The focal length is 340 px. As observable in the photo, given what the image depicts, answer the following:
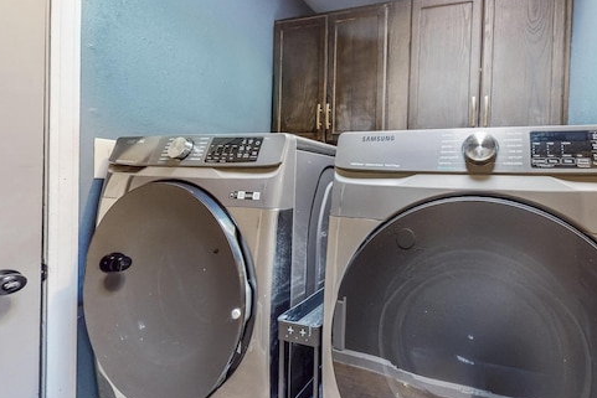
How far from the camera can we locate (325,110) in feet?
6.70

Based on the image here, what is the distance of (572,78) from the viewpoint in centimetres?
146

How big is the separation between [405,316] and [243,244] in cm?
43

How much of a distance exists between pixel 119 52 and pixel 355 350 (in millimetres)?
1300

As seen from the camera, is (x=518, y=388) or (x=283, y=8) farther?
(x=283, y=8)

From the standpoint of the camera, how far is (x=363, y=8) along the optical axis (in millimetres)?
1934

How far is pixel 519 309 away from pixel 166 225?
892mm

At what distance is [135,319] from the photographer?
1035mm

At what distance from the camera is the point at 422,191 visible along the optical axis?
0.70 m

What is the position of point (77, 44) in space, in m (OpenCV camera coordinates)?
(-0.71, -0.51, 1.15)

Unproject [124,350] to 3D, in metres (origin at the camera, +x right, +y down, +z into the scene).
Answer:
(-0.50, 0.44, 1.04)

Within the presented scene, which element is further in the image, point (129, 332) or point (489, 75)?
point (489, 75)

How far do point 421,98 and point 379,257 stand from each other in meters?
1.38

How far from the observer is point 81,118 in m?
1.17

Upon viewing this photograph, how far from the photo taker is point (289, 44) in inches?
83.6

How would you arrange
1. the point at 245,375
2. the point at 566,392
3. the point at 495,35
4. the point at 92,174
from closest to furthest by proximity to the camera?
the point at 566,392 < the point at 245,375 < the point at 92,174 < the point at 495,35

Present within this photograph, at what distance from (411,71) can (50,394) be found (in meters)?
2.05

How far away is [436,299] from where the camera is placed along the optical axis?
676 millimetres

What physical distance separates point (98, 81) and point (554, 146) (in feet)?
4.50

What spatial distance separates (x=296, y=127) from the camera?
2.13 meters

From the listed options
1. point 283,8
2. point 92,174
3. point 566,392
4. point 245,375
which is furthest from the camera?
point 283,8

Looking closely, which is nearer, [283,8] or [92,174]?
[92,174]

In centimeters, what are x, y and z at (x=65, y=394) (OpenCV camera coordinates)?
(-74, 62, 115)
